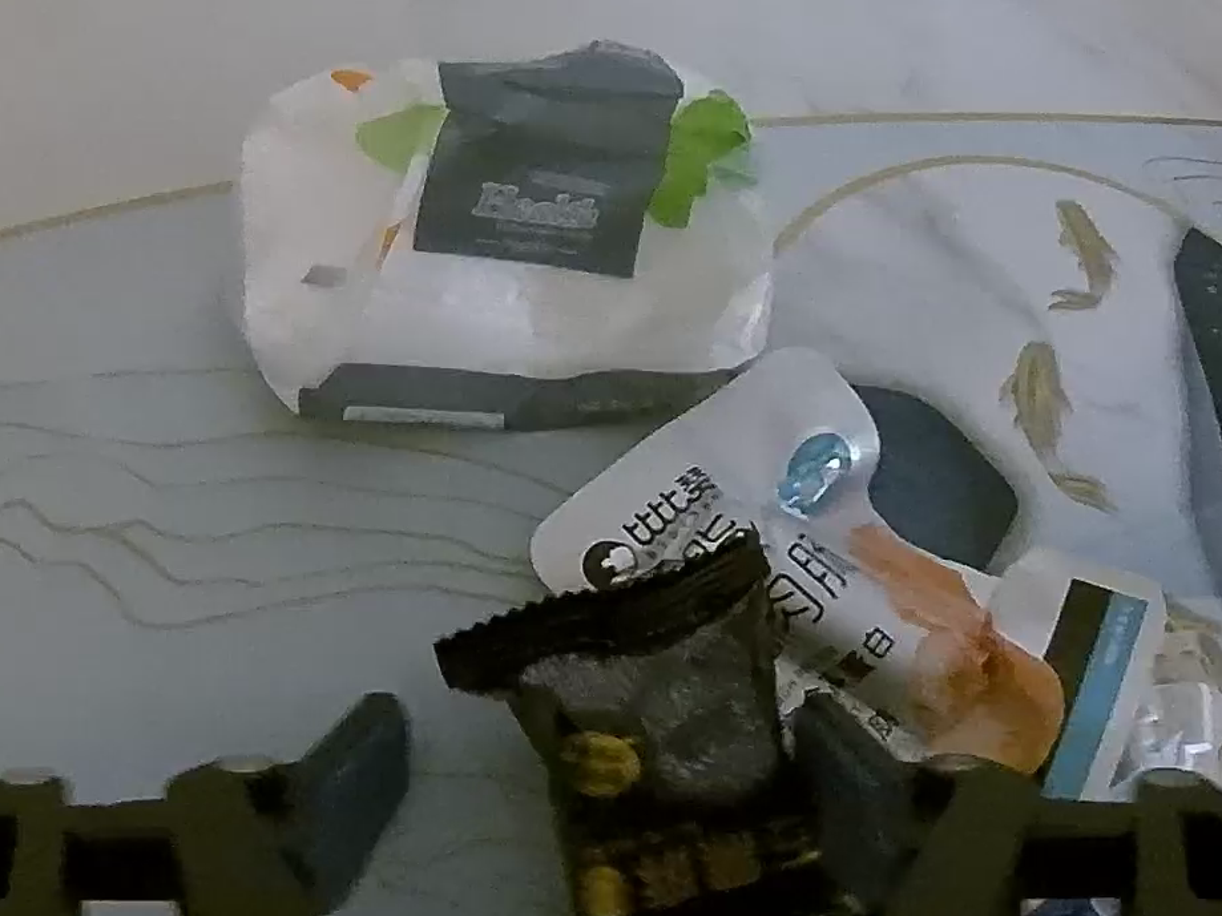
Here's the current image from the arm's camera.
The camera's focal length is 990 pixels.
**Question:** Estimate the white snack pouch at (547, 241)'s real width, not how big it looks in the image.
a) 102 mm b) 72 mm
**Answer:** b) 72 mm

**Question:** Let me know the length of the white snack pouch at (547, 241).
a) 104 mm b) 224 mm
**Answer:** a) 104 mm

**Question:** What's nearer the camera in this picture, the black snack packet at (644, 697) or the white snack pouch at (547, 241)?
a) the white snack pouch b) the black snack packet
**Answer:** b) the black snack packet

